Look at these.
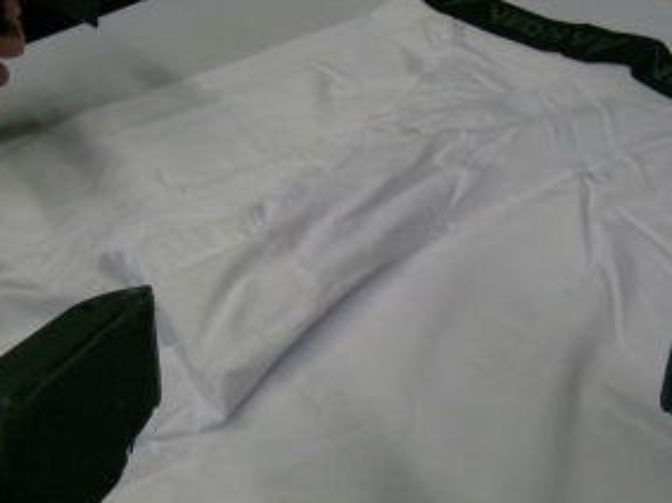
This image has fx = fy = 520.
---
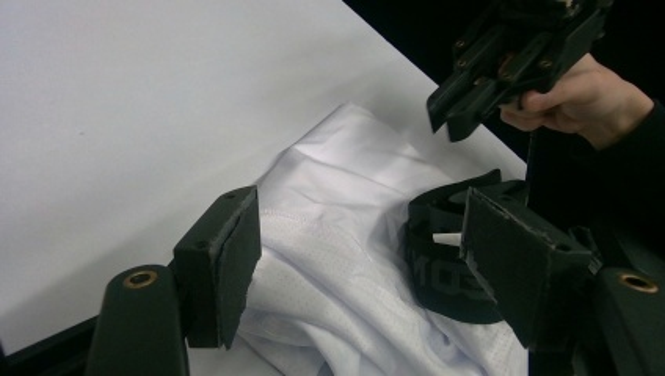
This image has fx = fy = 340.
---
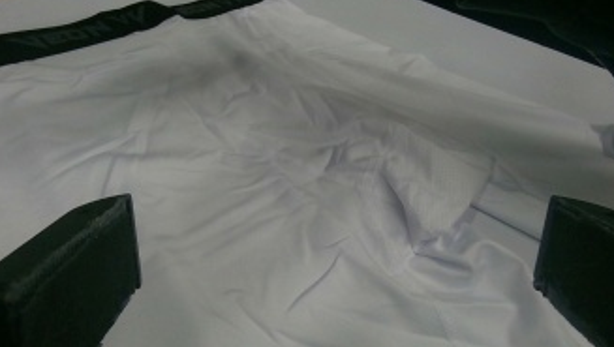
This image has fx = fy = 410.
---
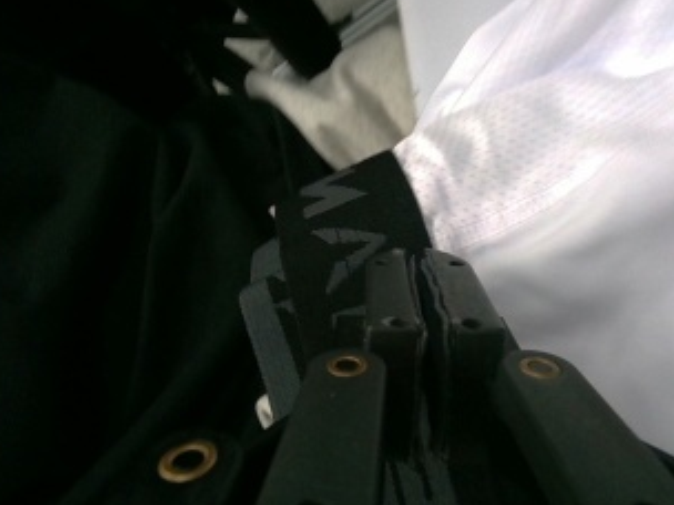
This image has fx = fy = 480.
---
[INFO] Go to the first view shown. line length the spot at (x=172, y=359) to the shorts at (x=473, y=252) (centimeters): 14
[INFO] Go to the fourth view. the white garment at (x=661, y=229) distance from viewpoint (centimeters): 11
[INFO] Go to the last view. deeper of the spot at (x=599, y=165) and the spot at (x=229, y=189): spot at (x=229, y=189)
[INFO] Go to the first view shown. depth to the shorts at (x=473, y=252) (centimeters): 22
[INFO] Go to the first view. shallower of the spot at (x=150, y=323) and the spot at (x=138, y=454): spot at (x=150, y=323)
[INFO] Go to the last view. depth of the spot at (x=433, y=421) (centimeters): 8
